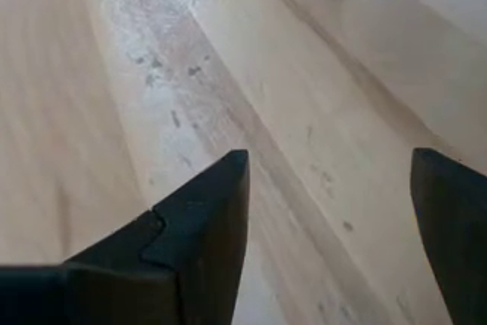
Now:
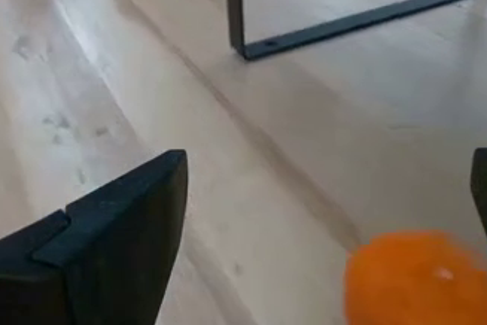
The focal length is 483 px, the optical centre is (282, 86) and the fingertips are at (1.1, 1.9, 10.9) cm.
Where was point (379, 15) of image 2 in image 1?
out of view
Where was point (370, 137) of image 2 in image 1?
out of view
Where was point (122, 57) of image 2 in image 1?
out of view
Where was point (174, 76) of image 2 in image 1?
[267, 8]
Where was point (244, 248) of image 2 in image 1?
[351, 200]
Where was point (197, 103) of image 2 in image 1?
[293, 37]
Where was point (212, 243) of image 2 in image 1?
[314, 193]
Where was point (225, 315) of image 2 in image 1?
[334, 275]
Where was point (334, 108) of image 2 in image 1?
[448, 40]
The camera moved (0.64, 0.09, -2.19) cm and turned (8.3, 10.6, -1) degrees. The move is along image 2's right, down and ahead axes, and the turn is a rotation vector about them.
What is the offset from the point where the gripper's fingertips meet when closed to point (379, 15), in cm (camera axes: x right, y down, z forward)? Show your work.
In image 1: out of view, so can't triangulate
Depth by eye ≈ 31.6 cm
Right of the camera = (x - centre x) × depth / focal length = (379 - 282) × 31.6 / 483 = 6.3 cm
Down from the camera = (y - centre y) × depth / focal length = (15 - 86) × 31.6 / 483 = -4.6 cm
Offset = (right, down, depth) - fingertips = (6.3, -4.6, 31.6) - (1.1, 1.9, 10.9) = (5.2, -6.5, 20.7) cm
Between the fingers? no
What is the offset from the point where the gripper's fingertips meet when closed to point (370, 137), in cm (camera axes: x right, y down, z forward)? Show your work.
In image 1: out of view, so can't triangulate
Depth by eye ≈ 20.9 cm
Right of the camera = (x - centre x) × depth / focal length = (370 - 282) × 20.9 / 483 = 3.8 cm
Down from the camera = (y - centre y) × depth / focal length = (137 - 86) × 20.9 / 483 = 2.2 cm
Offset = (right, down, depth) - fingertips = (3.8, 2.2, 20.9) - (1.1, 1.9, 10.9) = (2.7, 0.3, 10.0) cm
Between the fingers? no
